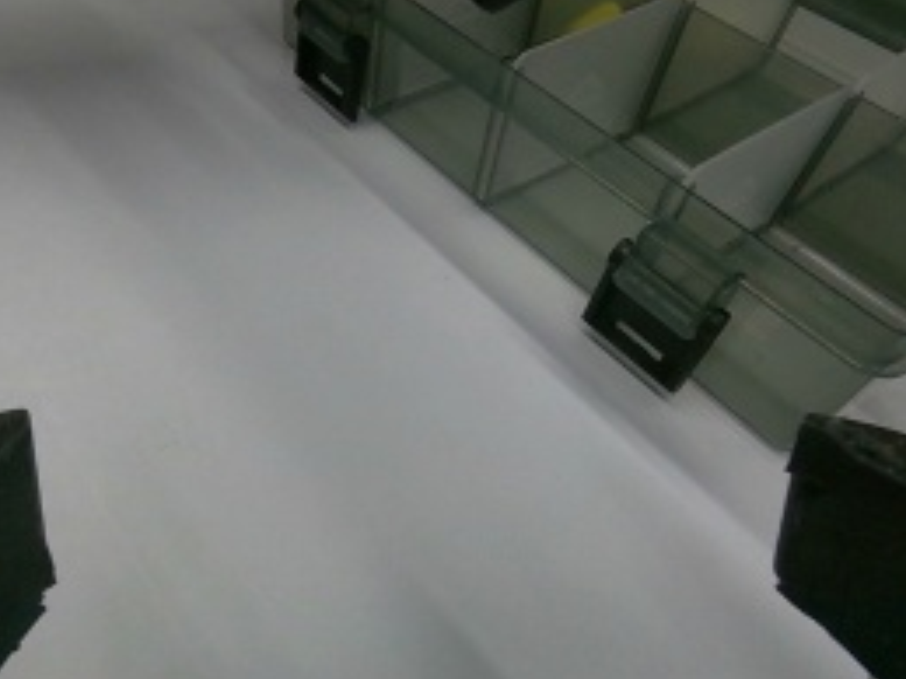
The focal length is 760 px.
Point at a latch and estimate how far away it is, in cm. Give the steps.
Pixel: (659, 306)
Endpoints: (609, 262), (714, 337)
Span in pixels = √((714 - 609)² + (337 - 262)²) = 129 px
Actual span ≈ 2.6 cm
Distance from the camera = focal length · actual span / span in pixels = 760 · 2.6 / 129 = 15.3 cm
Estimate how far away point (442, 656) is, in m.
0.13
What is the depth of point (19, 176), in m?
0.20
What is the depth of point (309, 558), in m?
0.14
